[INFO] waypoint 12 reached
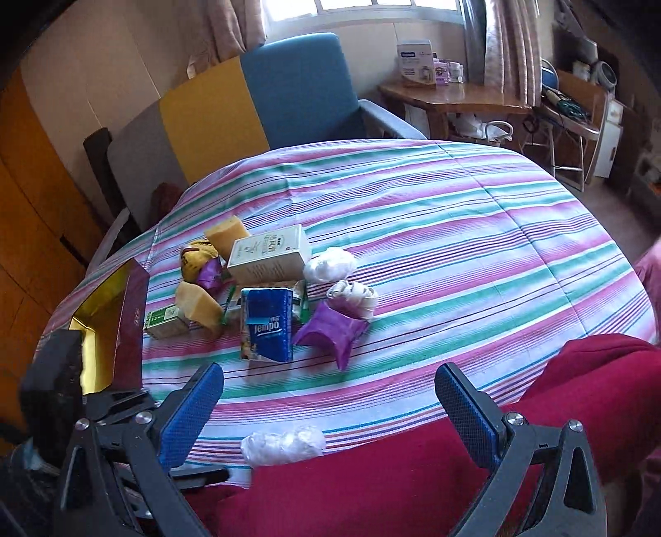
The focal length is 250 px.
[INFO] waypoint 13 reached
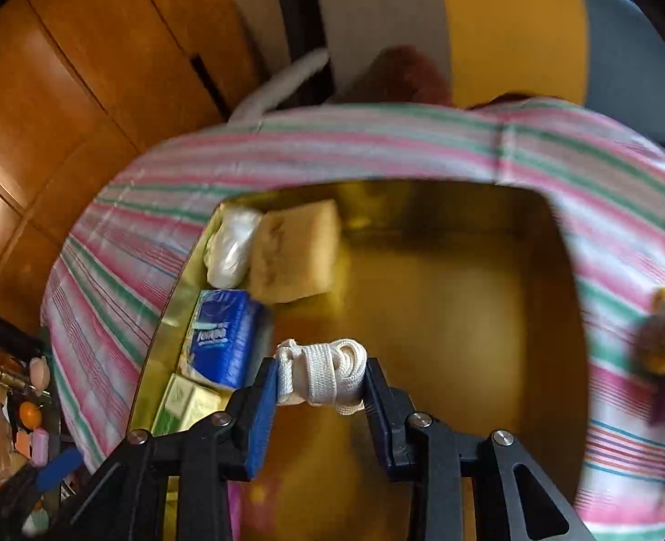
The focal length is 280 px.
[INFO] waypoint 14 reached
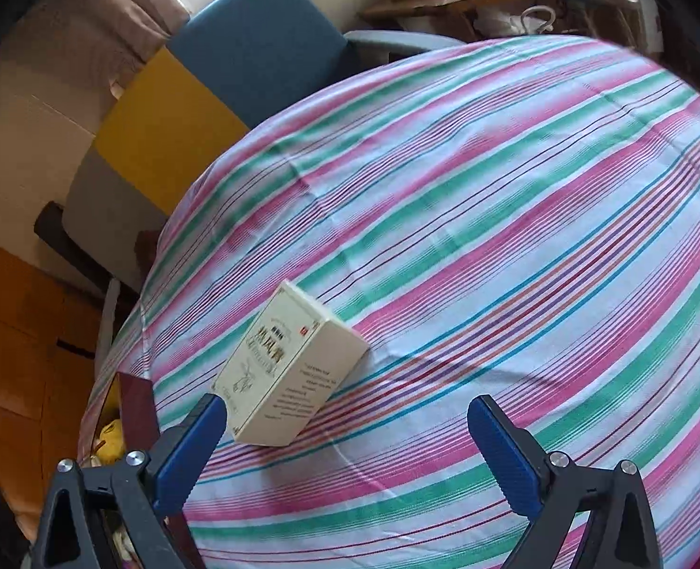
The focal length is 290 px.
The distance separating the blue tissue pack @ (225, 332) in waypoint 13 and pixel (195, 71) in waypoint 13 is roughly 111 cm.
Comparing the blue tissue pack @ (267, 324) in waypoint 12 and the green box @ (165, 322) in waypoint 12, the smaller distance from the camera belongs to the blue tissue pack.
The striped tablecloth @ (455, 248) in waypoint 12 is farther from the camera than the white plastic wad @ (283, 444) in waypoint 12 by 12 cm.
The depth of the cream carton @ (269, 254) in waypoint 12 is 29 cm.
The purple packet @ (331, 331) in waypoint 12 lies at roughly 23 cm from the camera.
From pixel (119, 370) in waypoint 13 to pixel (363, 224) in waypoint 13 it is 30 cm.
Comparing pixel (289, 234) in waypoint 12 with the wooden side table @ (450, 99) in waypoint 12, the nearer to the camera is pixel (289, 234) in waypoint 12.
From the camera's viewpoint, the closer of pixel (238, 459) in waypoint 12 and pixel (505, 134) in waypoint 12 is pixel (238, 459) in waypoint 12.
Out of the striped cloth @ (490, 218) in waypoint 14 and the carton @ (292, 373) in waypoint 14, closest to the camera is the carton.
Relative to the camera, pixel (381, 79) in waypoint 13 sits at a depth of 66 cm.
